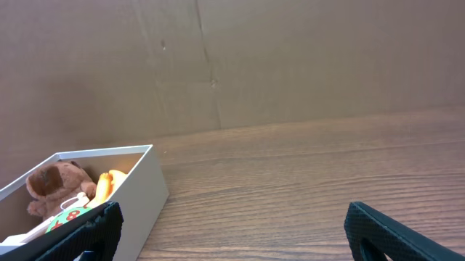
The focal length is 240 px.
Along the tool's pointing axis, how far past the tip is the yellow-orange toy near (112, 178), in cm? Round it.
Around 24 centimetres forward.

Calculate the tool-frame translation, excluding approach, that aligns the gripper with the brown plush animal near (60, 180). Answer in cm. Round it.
It's 25 centimetres left and 14 centimetres down in the gripper's frame.

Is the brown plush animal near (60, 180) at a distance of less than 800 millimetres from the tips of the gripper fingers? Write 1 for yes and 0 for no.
1

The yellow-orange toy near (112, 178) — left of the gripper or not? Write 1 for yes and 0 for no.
1

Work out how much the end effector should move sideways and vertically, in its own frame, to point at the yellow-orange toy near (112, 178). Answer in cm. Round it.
The in-plane displacement from the gripper axis to the yellow-orange toy near (112, 178) amounts to 19 centimetres left and 16 centimetres down.

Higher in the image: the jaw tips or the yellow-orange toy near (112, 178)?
In the image, the yellow-orange toy near (112, 178) appears higher than the jaw tips.

